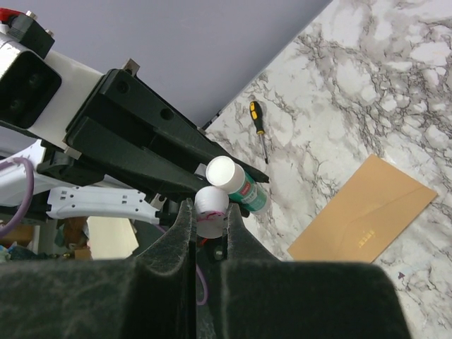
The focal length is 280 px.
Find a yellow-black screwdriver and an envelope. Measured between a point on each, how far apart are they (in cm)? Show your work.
Yellow-black screwdriver: pixel (255, 107), depth ≈ 62.9 cm
Envelope: pixel (378, 201), depth ≈ 42.1 cm
Offset across the image ≈ 25.5 cm
Depth offset = 62.9 − 42.1 = 20.8 cm
Distance = √(offset across the image² + depth offset²) = √(25.5² + 20.8²) = 32.9 cm
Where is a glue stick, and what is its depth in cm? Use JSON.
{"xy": [224, 174], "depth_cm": 15.1}
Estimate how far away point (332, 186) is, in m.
0.48
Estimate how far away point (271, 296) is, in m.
0.03
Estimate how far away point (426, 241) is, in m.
0.37
